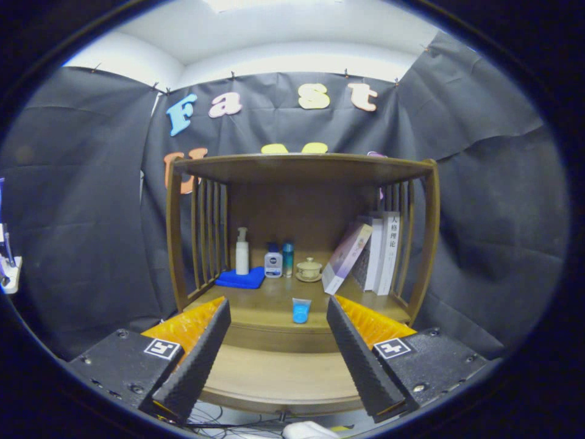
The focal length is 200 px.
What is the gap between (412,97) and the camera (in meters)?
0.755

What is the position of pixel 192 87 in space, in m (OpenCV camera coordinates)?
(-0.707, -1.115, 0.951)

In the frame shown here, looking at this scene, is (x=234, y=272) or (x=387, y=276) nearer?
(x=387, y=276)

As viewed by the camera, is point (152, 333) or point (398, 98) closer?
point (152, 333)

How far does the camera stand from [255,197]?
67.6cm

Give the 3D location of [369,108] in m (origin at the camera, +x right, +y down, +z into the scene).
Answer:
(0.474, -0.764, 0.924)

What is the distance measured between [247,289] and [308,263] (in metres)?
0.211

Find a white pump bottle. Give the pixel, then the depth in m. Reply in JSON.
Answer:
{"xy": [242, 252], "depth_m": 0.641}

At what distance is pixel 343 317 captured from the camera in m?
0.106

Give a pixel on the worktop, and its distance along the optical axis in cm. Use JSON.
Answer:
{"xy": [264, 305], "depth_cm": 43.2}

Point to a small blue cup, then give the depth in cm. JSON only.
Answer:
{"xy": [301, 310], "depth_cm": 36.6}

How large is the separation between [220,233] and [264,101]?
925mm

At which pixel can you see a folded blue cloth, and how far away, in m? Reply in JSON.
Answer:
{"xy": [241, 279], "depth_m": 0.534}

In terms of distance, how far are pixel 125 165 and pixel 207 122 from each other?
1.917 ft

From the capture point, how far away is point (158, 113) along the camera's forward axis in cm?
91.3

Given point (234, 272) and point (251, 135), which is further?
point (251, 135)

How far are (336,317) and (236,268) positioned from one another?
583 millimetres

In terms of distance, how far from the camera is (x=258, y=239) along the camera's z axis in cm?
68.0

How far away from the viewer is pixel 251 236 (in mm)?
681

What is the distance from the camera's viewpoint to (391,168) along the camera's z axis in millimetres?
346

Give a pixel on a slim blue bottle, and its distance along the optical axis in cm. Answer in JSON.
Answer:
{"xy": [287, 258], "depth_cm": 64.0}

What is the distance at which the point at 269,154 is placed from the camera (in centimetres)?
32.2

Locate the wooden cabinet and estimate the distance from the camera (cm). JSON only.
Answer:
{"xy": [428, 244], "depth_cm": 32.7}
